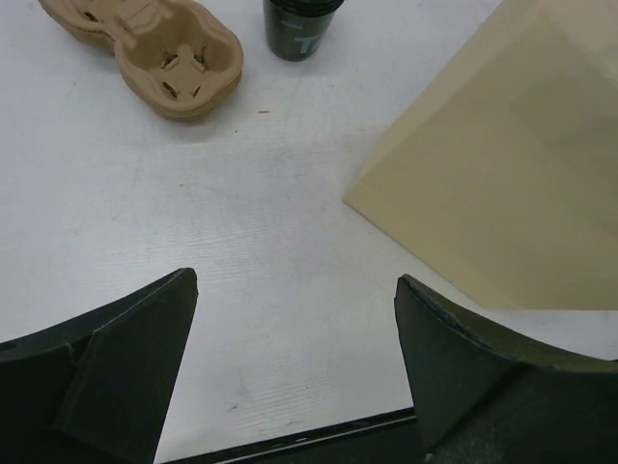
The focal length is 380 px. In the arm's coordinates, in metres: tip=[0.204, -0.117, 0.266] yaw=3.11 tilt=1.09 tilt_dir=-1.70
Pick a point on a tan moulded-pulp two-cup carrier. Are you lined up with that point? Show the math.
Tan moulded-pulp two-cup carrier: at (179, 58)
Where the gripper would land if lowered straight down: (261, 300)
Offset right in the picture ≈ -0.096 m
Offset up in the picture ≈ 0.246 m
Picture right, in the arm's axes = (cos(yaw), sin(yaw)) = (cos(3.11), sin(3.11)) = (-1.000, 0.032)
Picture up, in the arm's axes = (-sin(yaw), cos(yaw)) = (-0.032, -1.000)
Move = offset right * picture right + offset up * picture up = -0.096 * (-1.000, 0.032) + 0.246 * (-0.032, -1.000) = (0.088, -0.249) m
New position = tip + move = (0.204, -0.117) + (0.088, -0.249) = (0.292, -0.366) m
Distance to move = sqrt(0.088^2 + (-0.249)^2) = 0.264 m
Lined up (within 0.02 m)? 0.264 >= 0.02, so no
